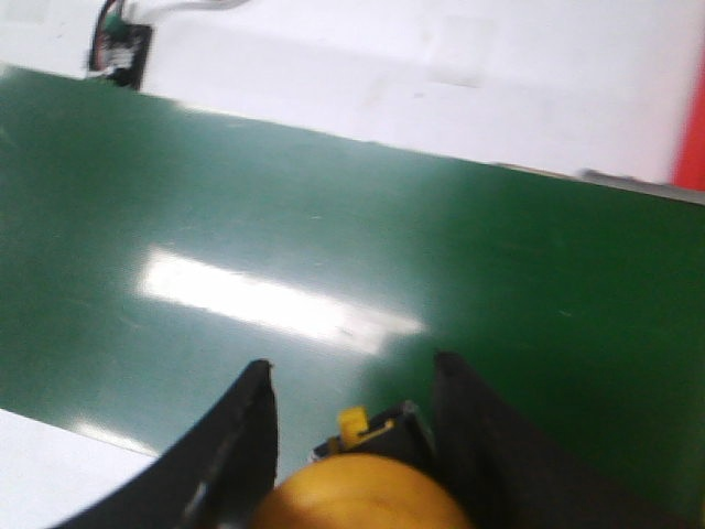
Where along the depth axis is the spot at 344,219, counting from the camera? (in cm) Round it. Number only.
23
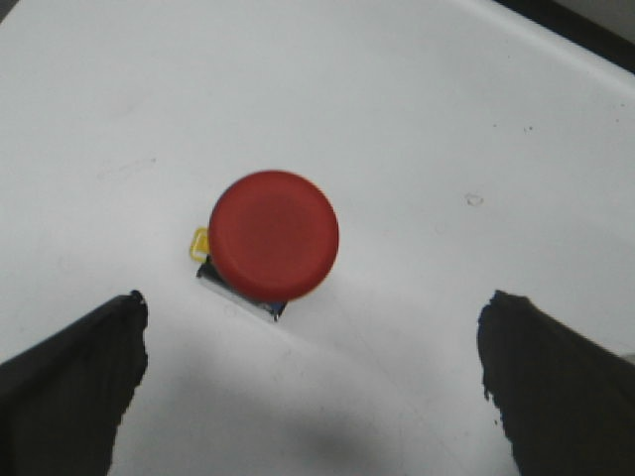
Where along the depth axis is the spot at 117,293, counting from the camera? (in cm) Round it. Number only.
20
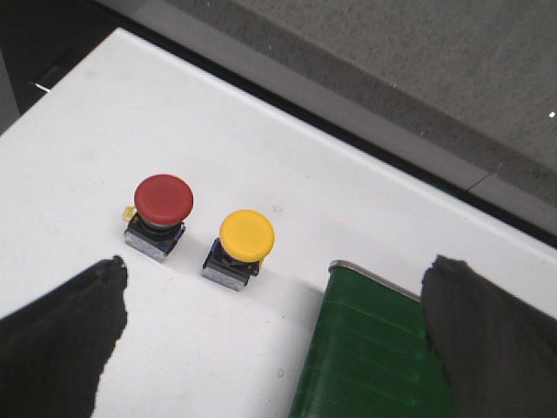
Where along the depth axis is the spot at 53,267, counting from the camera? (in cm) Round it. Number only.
31
